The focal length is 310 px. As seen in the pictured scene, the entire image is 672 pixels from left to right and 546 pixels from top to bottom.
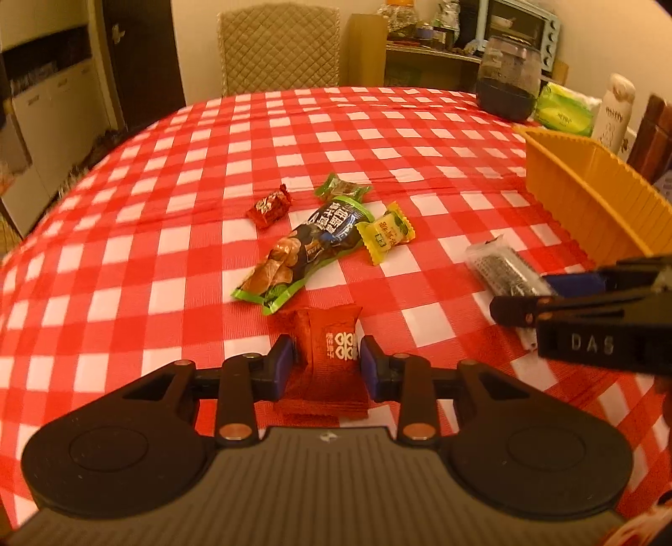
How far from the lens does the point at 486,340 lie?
17.2 centimetres

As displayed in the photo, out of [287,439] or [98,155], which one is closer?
[287,439]

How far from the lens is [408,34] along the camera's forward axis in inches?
35.24

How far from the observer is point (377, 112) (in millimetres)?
418

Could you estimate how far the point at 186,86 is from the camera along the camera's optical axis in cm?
108.3

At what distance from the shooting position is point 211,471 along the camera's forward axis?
4.7cm

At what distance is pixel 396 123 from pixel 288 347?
37.3 centimetres

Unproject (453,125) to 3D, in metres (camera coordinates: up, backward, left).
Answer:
(0.211, -0.412, -0.190)

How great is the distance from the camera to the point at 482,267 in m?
0.20

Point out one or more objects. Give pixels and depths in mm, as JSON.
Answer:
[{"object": "checked table", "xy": [168, 168], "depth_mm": 316}]

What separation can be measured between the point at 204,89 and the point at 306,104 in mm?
951

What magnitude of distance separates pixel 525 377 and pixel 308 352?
5.19 inches

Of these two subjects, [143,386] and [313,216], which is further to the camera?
[313,216]

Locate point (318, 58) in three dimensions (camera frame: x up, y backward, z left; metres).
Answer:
(0.729, -0.935, 0.031)

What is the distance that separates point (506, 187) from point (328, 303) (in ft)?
0.80

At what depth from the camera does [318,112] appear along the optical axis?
1.367 feet

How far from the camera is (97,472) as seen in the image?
3.8 cm

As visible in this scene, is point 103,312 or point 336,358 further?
point 103,312
